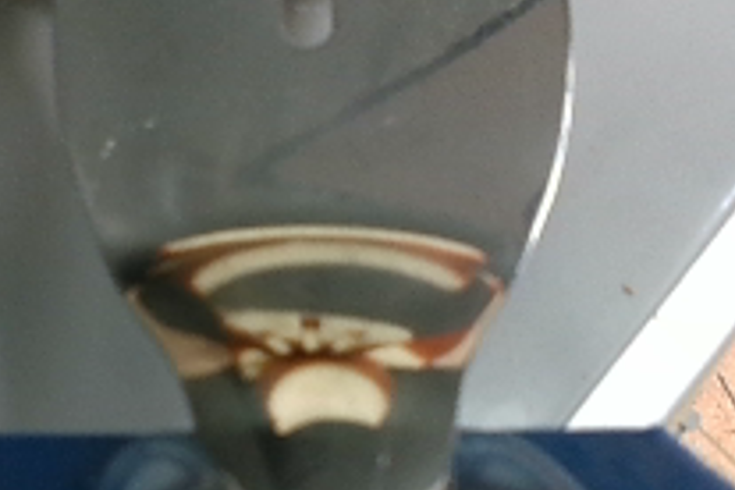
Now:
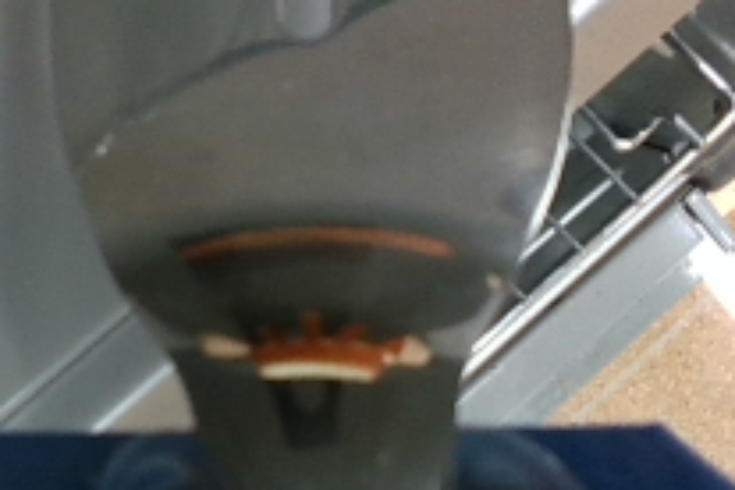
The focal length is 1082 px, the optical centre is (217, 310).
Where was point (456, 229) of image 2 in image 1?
moved
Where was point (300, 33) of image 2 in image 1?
moved
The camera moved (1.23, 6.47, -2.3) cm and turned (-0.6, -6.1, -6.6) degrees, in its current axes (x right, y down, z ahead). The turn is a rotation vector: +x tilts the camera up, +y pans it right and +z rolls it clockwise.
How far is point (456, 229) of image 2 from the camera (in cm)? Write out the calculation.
Match in image 1: it moved, so can't triangulate
Depth by eye: about 9.8 cm
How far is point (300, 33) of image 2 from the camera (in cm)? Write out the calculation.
Match in image 1: it moved, so can't triangulate
Depth by eye: about 9.6 cm
